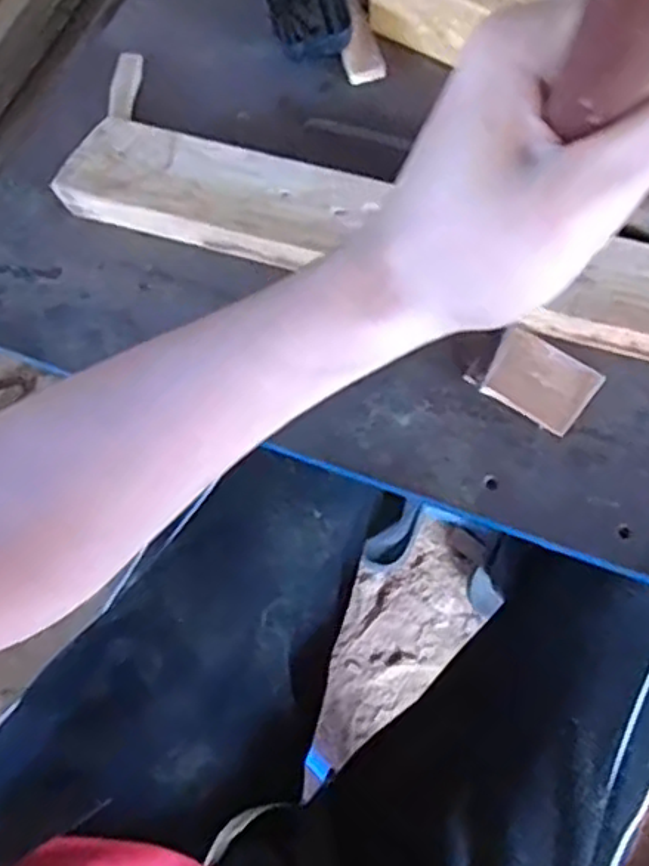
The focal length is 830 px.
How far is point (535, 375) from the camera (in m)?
0.439
